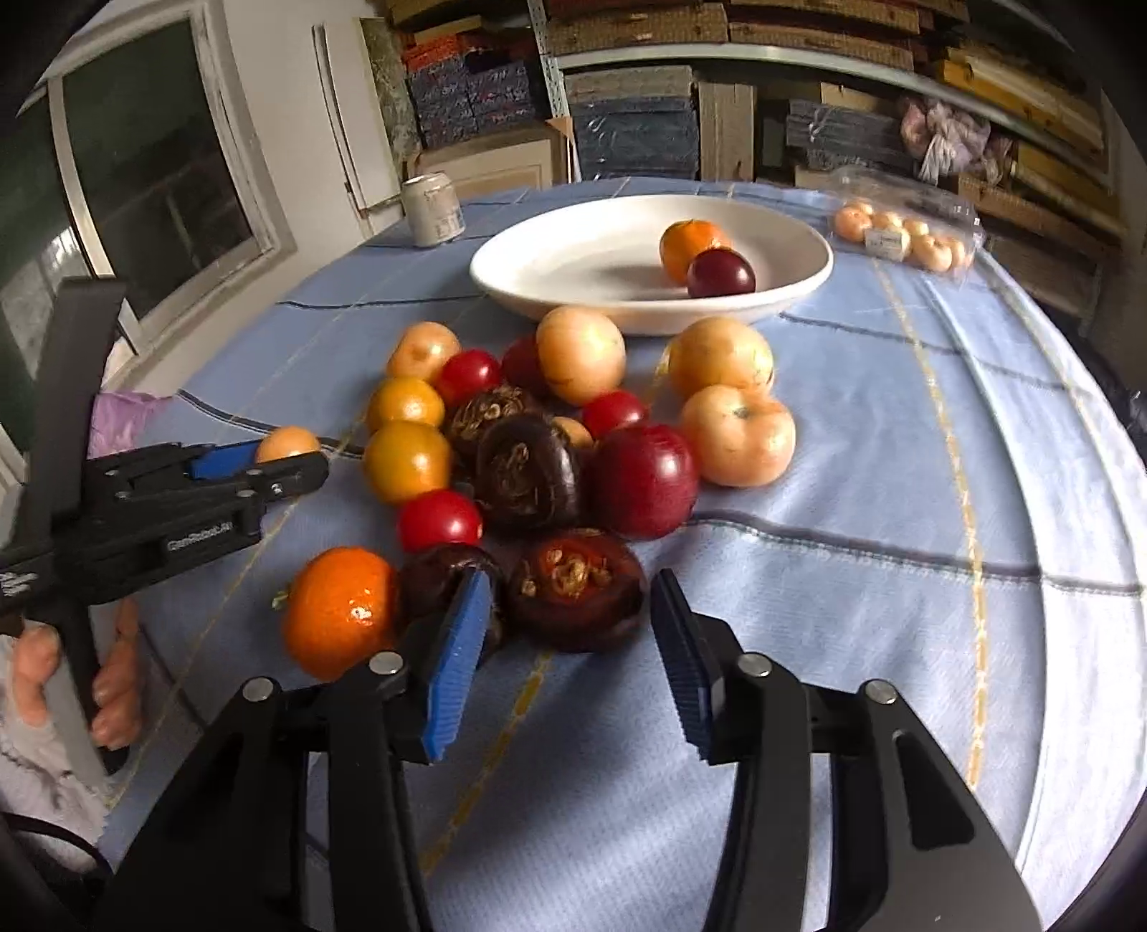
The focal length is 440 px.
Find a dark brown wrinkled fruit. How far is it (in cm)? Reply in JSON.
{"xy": [574, 599], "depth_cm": 12.4}
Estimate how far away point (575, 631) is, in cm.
12.3
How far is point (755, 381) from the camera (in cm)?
16.7
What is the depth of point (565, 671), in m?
0.13
